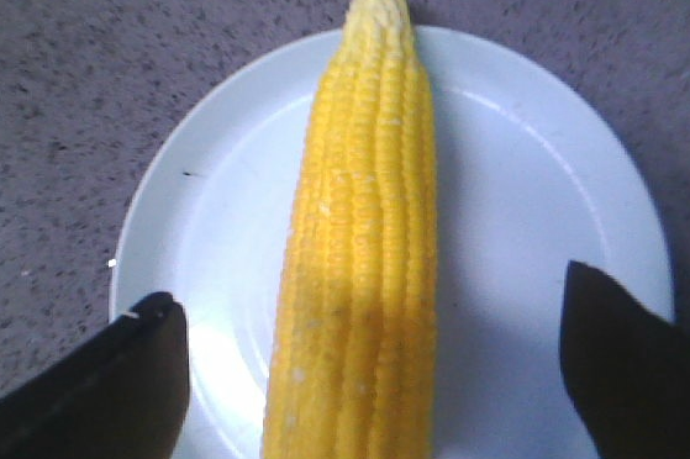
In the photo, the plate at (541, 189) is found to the right of the gripper.
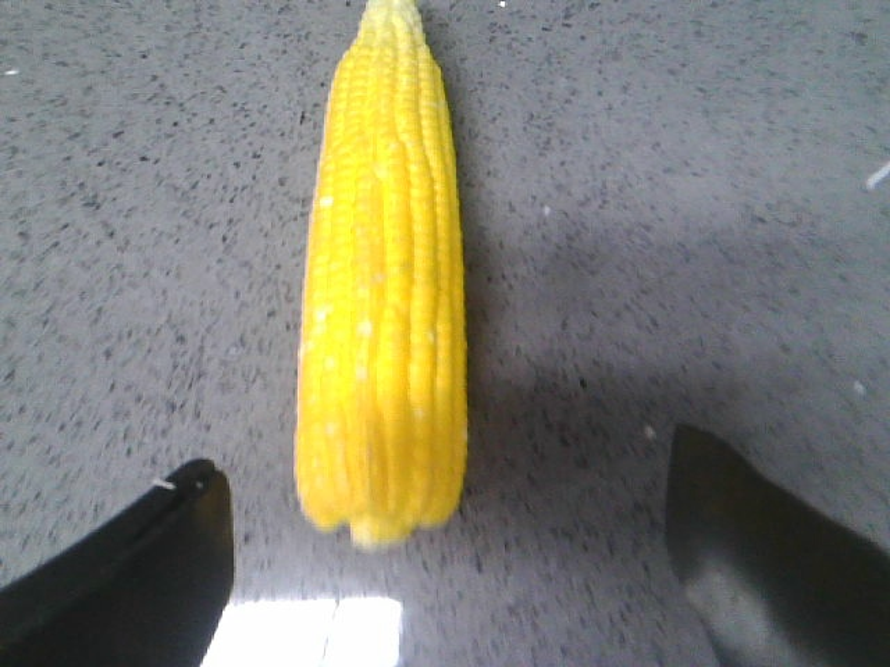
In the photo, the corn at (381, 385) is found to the left of the gripper.
